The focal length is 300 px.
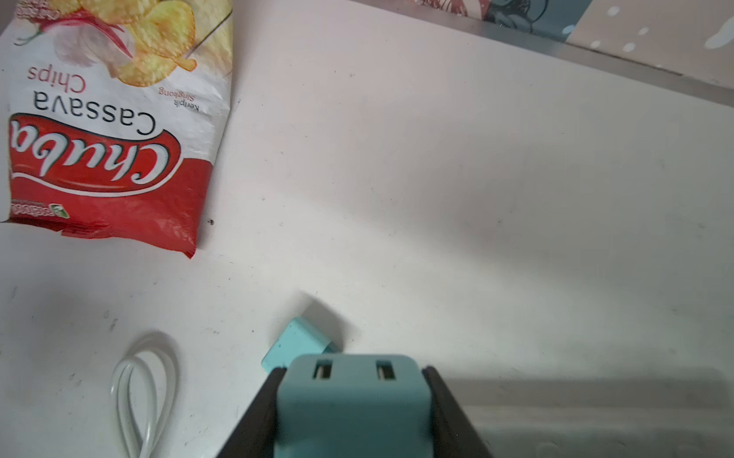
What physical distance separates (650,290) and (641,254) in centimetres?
2.7

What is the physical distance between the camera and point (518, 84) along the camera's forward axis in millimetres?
284

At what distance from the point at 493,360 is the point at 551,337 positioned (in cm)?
4.9

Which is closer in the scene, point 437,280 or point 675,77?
point 437,280

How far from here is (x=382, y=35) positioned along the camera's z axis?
0.296 m

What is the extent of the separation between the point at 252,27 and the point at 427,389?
353 mm

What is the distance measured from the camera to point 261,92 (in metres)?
0.284

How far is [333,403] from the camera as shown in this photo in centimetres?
7.5

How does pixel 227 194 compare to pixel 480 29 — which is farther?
pixel 480 29

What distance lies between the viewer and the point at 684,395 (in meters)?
0.232

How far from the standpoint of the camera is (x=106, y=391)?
23.1 cm

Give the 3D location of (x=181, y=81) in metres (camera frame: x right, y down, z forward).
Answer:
(-0.165, -0.124, 0.250)

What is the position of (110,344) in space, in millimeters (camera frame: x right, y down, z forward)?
(-211, 88, 238)

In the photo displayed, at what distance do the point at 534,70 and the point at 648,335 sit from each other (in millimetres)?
231

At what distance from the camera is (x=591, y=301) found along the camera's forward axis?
0.802 ft

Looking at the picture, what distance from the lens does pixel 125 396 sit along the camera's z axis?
0.230 meters
